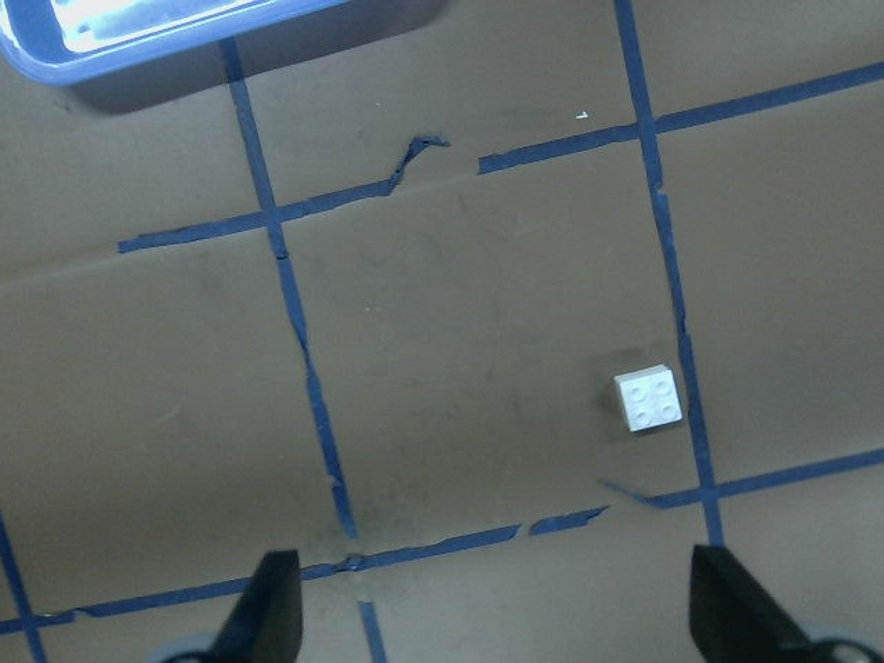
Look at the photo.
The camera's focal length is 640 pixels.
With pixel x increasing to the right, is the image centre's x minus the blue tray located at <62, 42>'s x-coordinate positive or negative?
positive
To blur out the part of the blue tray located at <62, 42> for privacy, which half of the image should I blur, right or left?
left
